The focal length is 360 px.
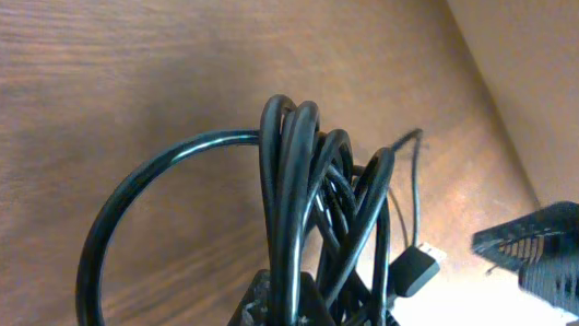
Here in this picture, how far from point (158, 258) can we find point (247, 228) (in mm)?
68

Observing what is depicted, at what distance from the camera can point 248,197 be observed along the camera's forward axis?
10.57 inches

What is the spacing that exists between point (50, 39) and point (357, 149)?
0.911 ft

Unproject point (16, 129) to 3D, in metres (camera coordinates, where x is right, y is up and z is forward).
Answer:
(-0.144, 0.018, 0.186)

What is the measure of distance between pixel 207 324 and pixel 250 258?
0.172 ft

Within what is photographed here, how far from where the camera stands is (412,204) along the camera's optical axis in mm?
415

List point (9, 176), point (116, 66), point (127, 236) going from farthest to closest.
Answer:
point (116, 66) > point (127, 236) > point (9, 176)

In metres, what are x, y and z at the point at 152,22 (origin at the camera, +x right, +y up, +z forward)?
(-0.101, 0.103, 0.261)

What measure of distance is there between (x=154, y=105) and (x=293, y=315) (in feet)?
0.68

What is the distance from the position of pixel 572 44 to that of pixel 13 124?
823 millimetres

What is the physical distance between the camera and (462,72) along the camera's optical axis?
2.204ft

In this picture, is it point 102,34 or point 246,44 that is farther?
point 246,44

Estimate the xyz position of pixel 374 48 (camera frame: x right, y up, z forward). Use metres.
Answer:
(0.113, 0.152, 0.472)

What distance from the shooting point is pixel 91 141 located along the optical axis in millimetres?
208

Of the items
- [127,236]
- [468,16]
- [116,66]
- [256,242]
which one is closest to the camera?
[127,236]

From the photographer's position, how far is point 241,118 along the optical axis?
287 millimetres

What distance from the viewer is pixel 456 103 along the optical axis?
0.60 meters

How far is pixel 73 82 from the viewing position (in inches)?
8.35

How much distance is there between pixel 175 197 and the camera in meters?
0.23

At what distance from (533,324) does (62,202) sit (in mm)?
651

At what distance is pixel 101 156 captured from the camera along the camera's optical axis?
0.21 metres

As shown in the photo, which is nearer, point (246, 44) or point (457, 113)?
point (246, 44)
